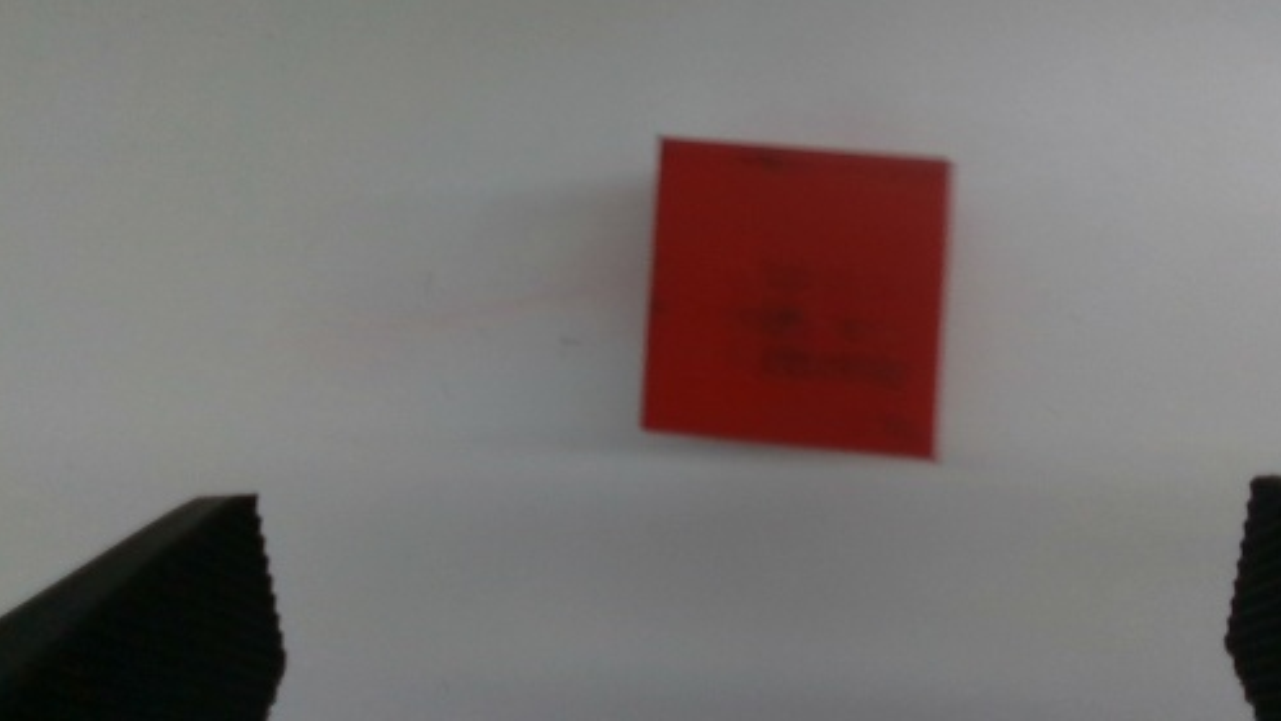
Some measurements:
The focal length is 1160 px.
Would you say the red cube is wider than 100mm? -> No.
